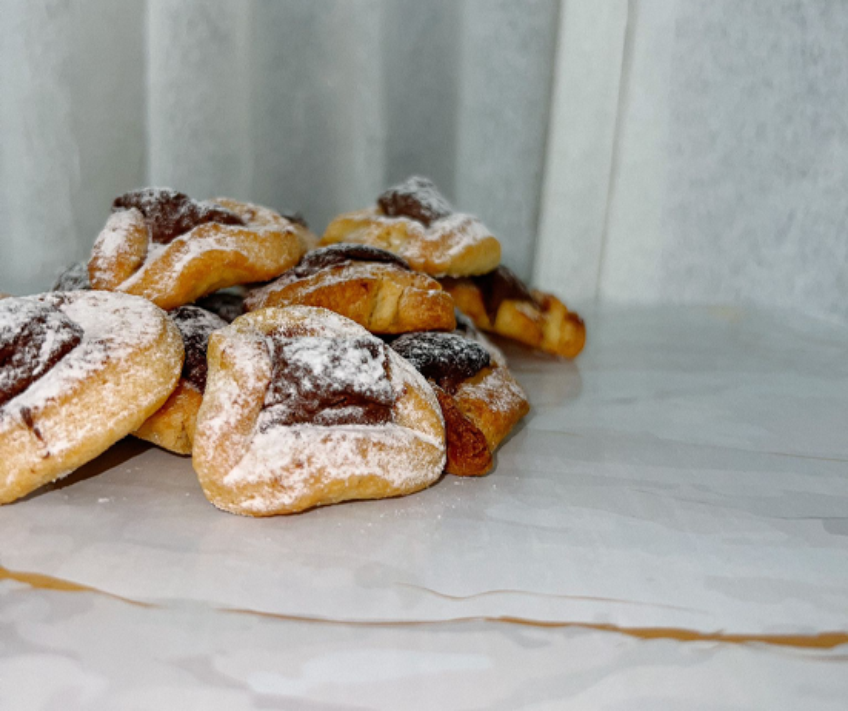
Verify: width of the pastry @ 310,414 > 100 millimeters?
no

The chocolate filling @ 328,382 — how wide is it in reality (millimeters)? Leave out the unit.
33

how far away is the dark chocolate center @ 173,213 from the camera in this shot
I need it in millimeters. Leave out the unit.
445

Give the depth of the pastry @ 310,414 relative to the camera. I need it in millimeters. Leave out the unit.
363

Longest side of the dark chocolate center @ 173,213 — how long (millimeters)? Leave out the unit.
45

